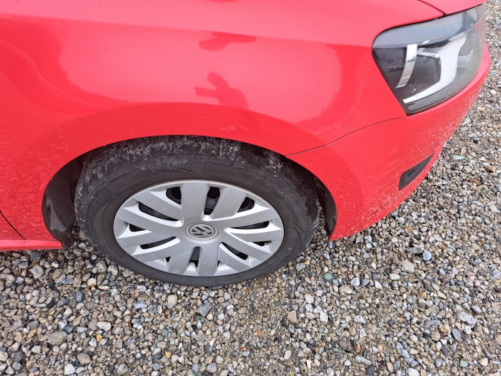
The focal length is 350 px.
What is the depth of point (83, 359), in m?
0.93
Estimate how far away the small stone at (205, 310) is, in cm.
101.0
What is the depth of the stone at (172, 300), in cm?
102.7
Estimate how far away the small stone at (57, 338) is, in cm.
97.2
